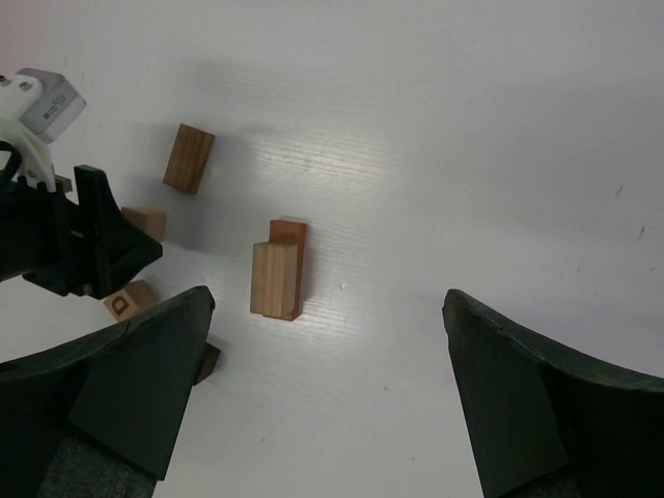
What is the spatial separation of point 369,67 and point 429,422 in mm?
315

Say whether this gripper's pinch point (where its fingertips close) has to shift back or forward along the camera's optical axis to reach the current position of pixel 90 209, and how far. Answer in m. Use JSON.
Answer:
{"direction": "forward", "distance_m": 0.136}

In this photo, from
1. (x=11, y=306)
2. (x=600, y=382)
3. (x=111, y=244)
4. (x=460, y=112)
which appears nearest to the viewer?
(x=600, y=382)

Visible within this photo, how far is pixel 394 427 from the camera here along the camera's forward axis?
14.51 inches

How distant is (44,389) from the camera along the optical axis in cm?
6.8

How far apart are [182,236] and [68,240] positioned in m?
0.127

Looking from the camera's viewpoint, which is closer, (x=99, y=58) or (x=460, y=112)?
(x=460, y=112)

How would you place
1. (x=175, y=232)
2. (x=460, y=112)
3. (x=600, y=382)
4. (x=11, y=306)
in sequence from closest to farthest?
(x=600, y=382)
(x=460, y=112)
(x=175, y=232)
(x=11, y=306)

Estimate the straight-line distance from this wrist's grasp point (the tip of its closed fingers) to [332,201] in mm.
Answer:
224

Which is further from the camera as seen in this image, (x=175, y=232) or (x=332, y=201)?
(x=175, y=232)

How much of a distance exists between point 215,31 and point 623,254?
1.319 ft

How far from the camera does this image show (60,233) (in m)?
0.275

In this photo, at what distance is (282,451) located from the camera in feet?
1.302

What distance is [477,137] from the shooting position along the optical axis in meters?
0.333

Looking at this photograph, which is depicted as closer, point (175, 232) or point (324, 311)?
point (324, 311)

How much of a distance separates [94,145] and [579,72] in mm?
454

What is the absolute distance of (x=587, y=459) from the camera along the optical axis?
0.063 m

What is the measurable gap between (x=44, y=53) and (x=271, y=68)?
10.23 inches

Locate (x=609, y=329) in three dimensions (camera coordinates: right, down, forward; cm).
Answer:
(21.4, 6.6, 32.1)

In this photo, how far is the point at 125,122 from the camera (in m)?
0.410

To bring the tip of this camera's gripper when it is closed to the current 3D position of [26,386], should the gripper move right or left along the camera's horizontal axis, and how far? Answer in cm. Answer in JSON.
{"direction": "left", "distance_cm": 4.5}

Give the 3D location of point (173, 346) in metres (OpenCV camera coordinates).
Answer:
(-0.049, 0.029, 0.119)

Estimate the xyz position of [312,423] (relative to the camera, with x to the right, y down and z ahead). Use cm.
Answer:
(-2.6, 16.9, 38.7)

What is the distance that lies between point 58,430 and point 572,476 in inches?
3.55

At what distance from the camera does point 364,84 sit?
0.351 metres

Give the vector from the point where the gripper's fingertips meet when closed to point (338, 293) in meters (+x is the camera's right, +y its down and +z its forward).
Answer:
(0.004, 0.024, 0.222)

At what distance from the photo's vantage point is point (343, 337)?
37.3cm
